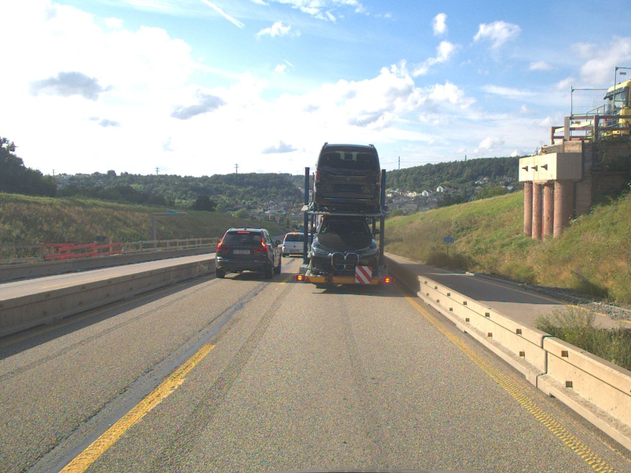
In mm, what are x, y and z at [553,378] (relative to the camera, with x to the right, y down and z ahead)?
(2335, 1327, 6156)

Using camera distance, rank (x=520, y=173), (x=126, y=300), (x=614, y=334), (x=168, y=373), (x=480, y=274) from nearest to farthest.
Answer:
1. (x=168, y=373)
2. (x=614, y=334)
3. (x=126, y=300)
4. (x=480, y=274)
5. (x=520, y=173)

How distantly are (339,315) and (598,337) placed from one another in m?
4.57

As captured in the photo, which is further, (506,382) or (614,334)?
(614,334)

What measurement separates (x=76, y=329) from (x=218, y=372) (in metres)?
3.95

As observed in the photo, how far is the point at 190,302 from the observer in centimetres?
1393

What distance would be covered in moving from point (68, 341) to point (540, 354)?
6.15m

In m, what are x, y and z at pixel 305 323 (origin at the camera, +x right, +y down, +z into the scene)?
(-0.17, 1.41, 10.83)

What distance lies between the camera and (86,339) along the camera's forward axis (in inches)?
363

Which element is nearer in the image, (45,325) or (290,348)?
(290,348)

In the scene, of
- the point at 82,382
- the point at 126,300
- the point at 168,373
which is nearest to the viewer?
the point at 82,382

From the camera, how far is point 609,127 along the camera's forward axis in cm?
2955

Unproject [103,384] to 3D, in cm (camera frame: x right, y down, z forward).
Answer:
(-211, 140, 645)

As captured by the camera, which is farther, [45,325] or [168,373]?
[45,325]

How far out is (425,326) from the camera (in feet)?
34.9

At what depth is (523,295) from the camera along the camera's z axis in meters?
16.2

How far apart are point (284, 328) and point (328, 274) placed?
719cm

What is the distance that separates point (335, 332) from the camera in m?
9.86

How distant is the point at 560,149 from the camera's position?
3141cm

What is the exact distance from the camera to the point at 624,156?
29.3 metres

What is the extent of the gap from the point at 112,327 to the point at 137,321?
698 mm

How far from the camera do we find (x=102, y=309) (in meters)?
12.4

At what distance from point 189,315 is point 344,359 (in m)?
4.75
